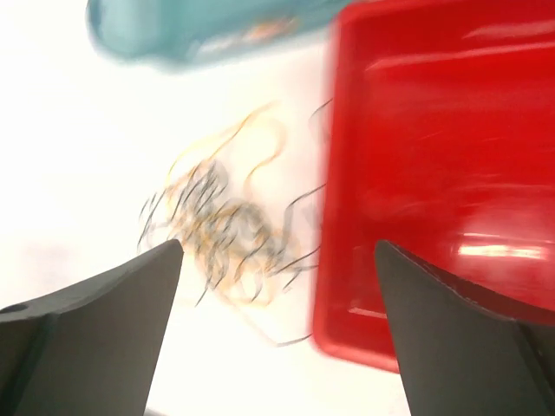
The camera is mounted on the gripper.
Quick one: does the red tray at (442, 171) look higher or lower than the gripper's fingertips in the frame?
Higher.
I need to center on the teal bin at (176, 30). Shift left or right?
Left.
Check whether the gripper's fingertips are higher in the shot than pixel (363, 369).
Yes.
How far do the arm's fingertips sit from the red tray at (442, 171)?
Approximately 22.5 cm.
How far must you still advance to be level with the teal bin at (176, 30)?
Approximately 29.7 cm.
